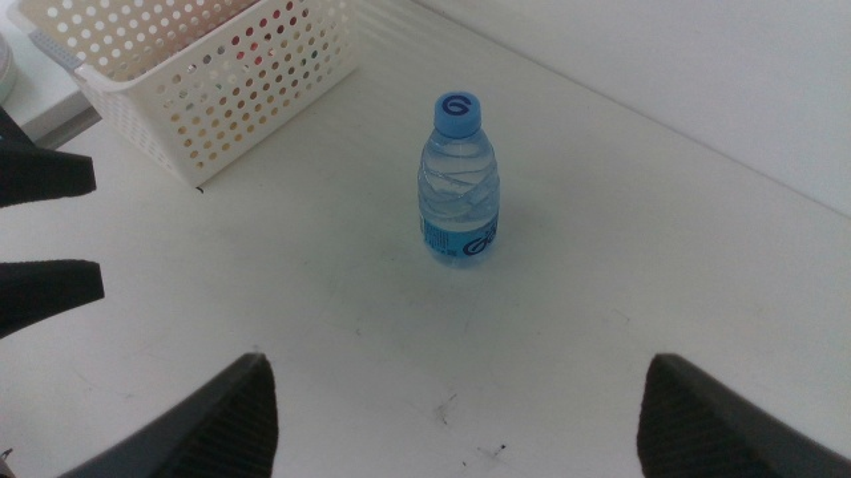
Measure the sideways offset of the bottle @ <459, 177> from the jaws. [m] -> 0.017 m to the right
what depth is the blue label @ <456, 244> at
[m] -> 0.499 m
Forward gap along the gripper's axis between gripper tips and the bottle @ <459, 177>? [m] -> 0.327 m
